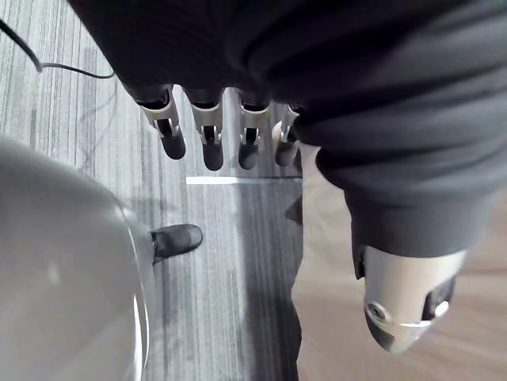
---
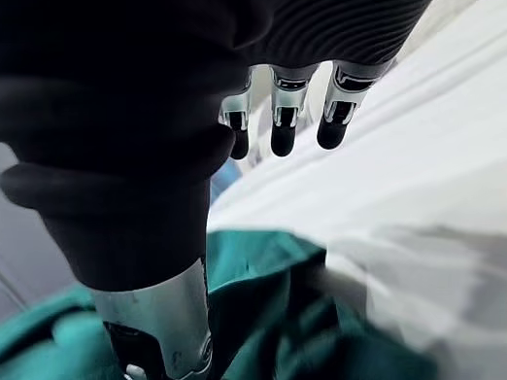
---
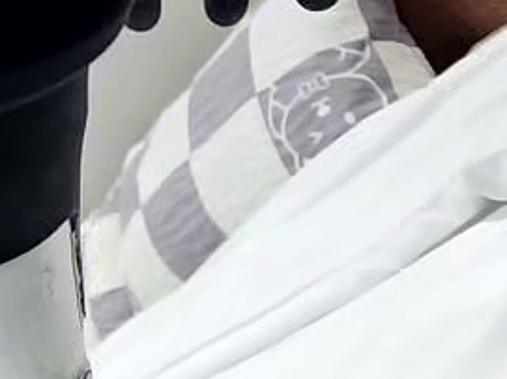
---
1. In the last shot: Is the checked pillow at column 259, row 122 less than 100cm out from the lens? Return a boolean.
True
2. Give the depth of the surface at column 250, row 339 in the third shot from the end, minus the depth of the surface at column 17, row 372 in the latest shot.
49.7cm.
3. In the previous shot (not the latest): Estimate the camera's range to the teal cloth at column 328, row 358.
10.4cm.
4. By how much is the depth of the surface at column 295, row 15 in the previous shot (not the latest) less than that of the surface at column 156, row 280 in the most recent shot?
68.8cm.
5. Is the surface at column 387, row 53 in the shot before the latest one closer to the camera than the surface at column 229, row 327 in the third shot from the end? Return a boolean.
True
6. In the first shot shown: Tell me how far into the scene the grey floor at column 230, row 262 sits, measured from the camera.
59.1cm.
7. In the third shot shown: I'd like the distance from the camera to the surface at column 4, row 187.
6.0cm.
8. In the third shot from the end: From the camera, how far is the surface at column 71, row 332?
15.2cm.
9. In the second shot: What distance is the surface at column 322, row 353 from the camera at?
10.6cm.
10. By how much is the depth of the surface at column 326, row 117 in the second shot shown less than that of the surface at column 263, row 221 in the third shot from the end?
46.2cm.
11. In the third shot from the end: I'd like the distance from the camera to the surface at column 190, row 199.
59.7cm.
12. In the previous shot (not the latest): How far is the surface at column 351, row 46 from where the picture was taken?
8.4cm.
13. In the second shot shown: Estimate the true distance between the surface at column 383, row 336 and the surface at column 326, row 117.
11.0cm.
